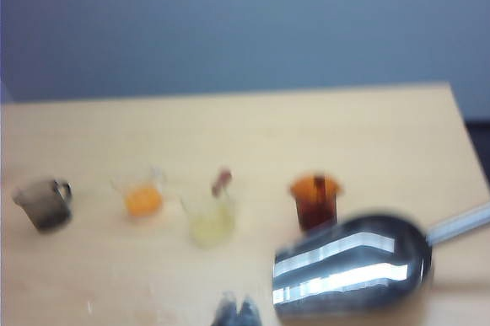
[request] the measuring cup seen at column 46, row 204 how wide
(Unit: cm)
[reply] 8
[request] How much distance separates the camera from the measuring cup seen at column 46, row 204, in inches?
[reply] 22
